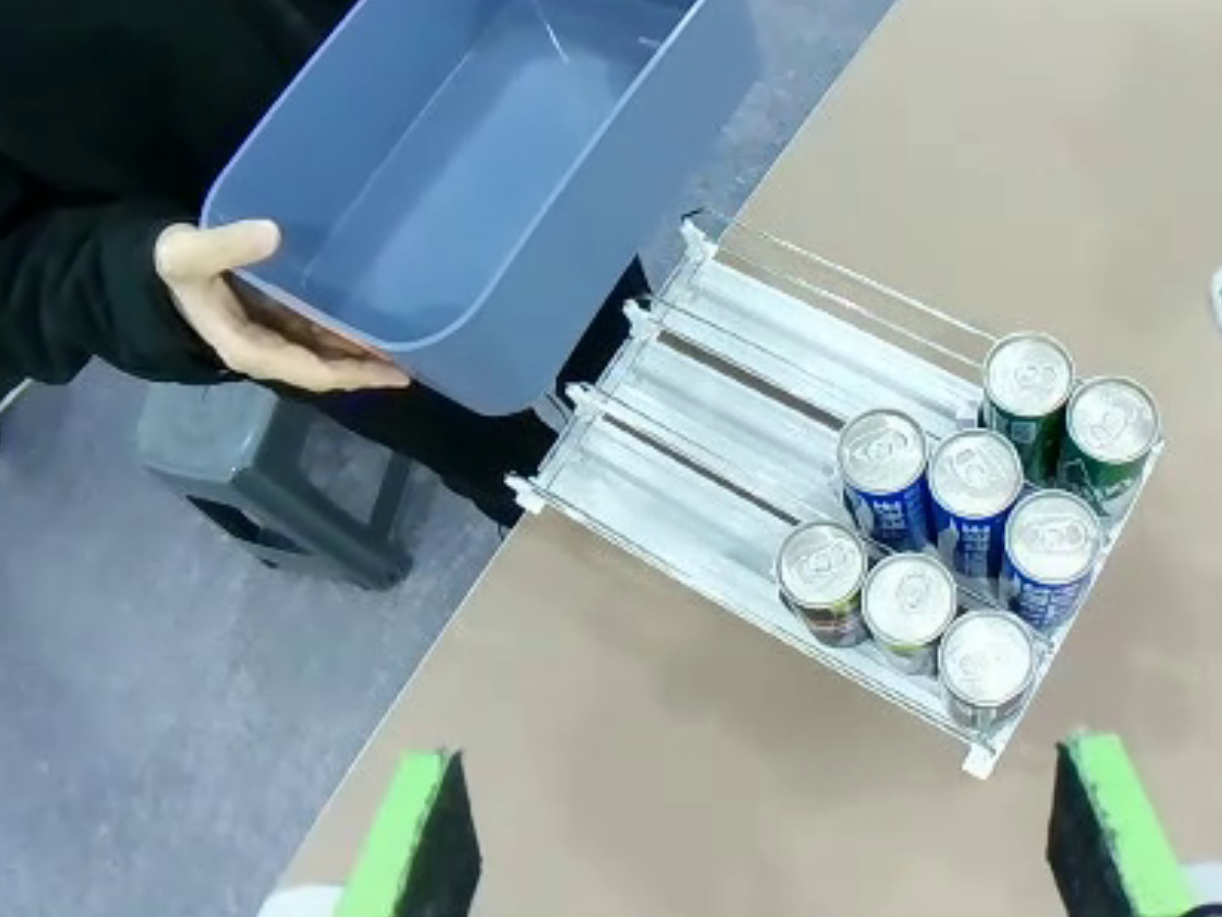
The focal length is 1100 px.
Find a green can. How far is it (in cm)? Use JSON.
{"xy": [1110, 414], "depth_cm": 58.3}
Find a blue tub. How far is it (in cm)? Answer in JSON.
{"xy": [499, 123], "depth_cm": 62.0}
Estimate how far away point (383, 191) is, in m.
0.61
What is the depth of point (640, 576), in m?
0.75
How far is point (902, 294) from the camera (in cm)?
78.6
